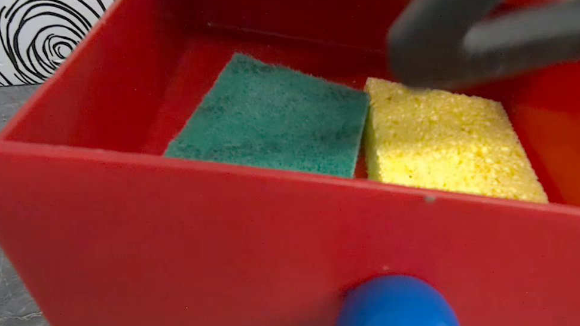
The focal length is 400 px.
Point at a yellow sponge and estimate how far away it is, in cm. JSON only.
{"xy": [443, 142], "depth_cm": 17.2}
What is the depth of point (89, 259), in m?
0.097
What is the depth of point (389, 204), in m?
0.088
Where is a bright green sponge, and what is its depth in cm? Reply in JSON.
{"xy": [276, 117], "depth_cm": 17.0}
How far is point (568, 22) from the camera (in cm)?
8.3
